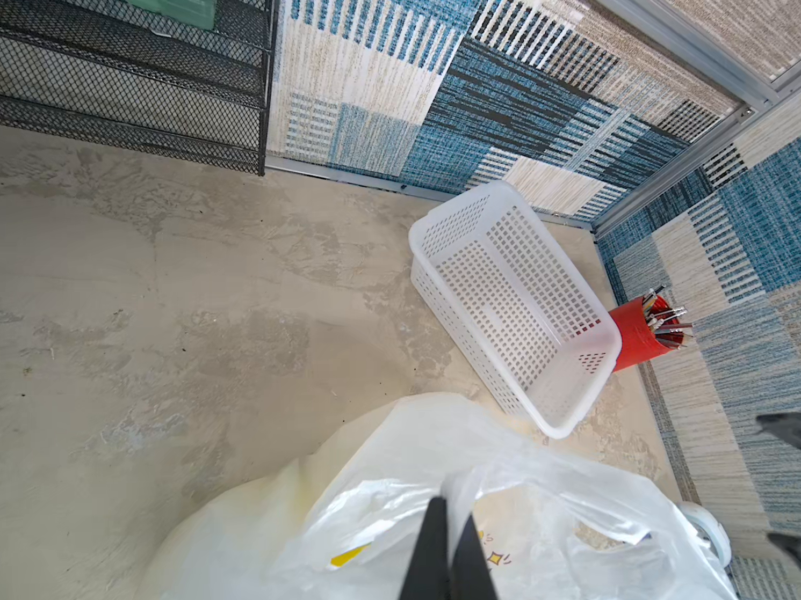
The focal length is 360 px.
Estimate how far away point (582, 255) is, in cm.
91.3
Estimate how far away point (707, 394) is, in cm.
75.6
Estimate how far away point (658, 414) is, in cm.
80.8
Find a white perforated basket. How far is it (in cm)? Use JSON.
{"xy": [518, 309], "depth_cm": 68.8}
